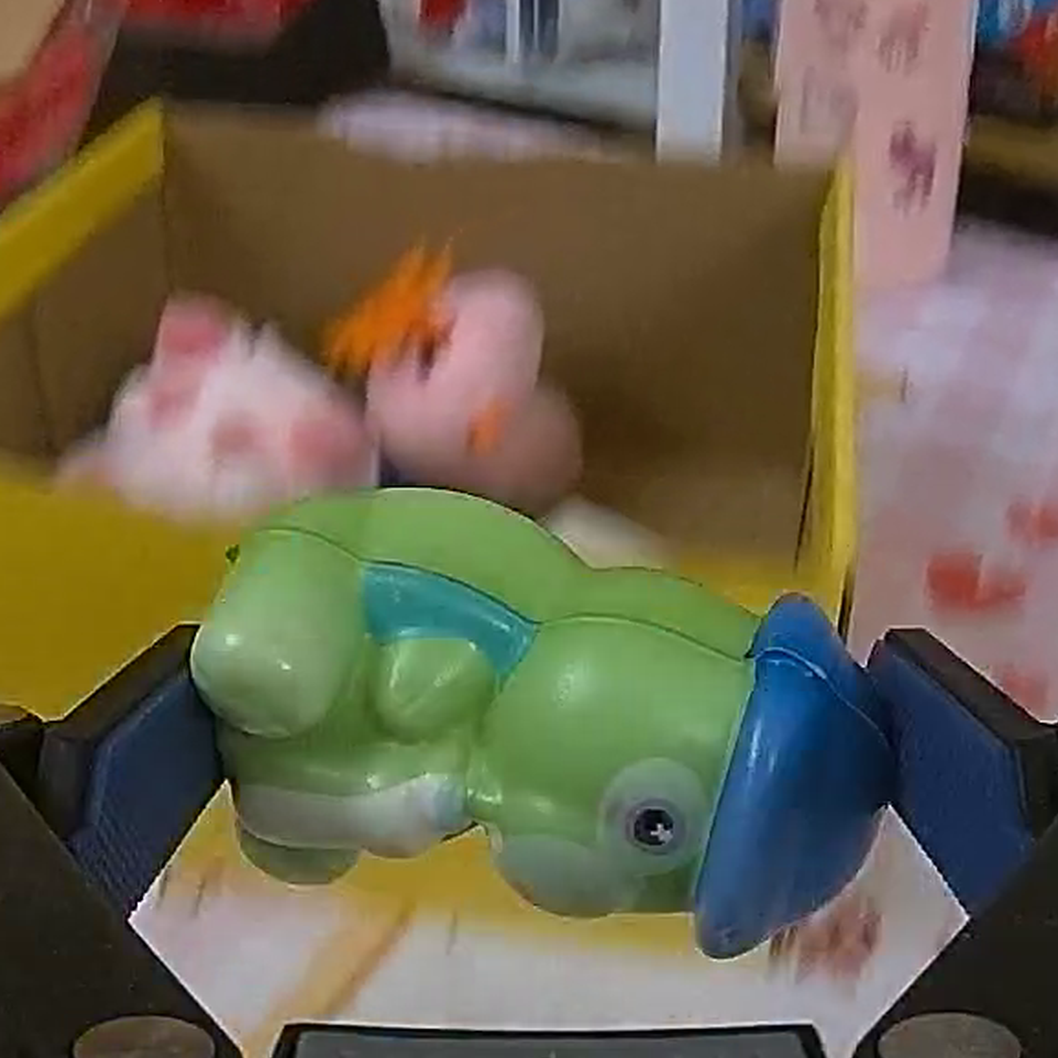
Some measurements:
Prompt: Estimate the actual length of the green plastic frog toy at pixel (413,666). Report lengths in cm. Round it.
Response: About 7 cm.

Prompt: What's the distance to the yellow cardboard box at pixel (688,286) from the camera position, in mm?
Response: 439 mm or so.

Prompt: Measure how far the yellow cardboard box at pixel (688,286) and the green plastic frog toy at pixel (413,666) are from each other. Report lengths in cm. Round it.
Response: ~32 cm

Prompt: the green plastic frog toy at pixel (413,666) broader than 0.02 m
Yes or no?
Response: yes

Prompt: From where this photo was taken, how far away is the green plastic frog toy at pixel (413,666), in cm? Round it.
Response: Maybe 12 cm.

